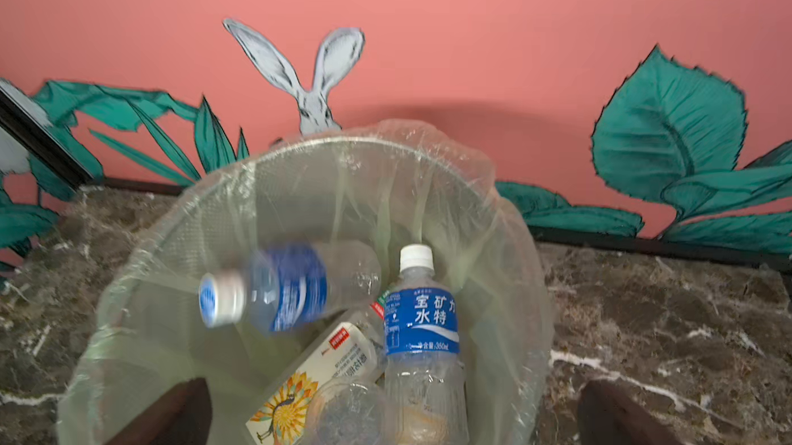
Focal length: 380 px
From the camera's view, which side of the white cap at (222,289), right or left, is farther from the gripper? left
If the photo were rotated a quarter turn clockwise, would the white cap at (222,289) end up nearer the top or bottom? top
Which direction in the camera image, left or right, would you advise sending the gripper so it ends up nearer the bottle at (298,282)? left
